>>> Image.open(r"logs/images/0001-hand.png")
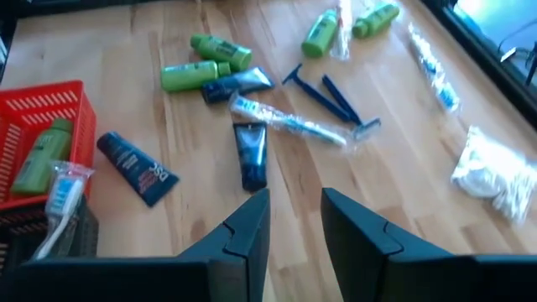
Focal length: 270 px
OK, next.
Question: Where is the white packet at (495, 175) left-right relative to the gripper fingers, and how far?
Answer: right: 25.2 centimeters

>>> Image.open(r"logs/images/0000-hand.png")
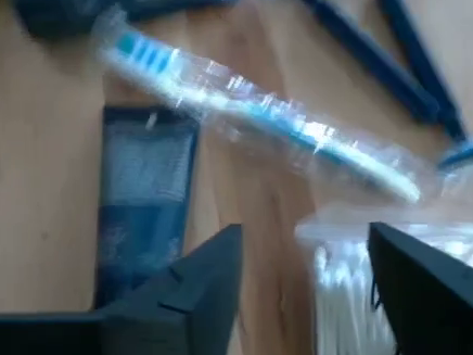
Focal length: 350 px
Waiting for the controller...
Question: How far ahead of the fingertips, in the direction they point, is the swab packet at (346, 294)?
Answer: 1.4 centimeters

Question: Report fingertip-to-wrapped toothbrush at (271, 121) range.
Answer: 7.1 centimeters

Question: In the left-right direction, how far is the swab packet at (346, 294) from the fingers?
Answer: right: 1.6 centimeters

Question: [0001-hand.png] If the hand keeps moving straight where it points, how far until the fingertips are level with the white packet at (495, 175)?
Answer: 19.2 centimeters

